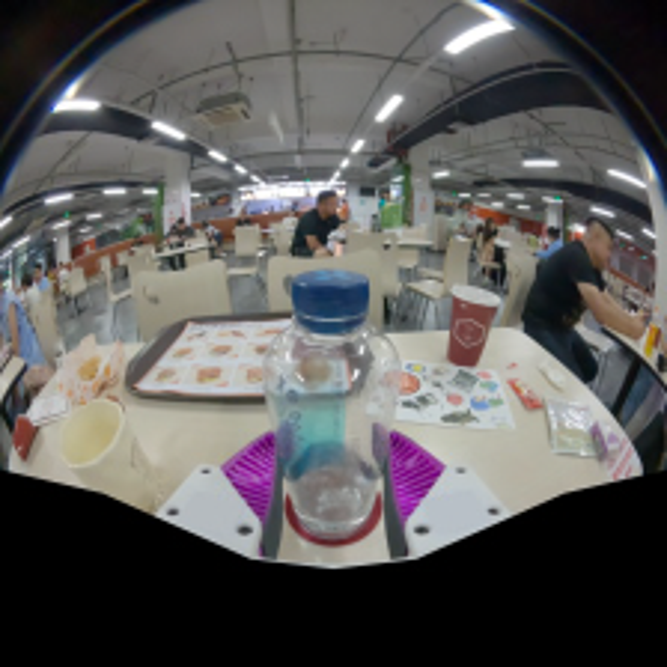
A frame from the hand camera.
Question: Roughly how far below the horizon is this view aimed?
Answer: 27 degrees

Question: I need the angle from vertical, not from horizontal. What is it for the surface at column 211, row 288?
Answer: 11 degrees

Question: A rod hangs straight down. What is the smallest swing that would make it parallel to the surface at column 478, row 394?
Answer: 89 degrees

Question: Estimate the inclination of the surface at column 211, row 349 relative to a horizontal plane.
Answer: 1 degree

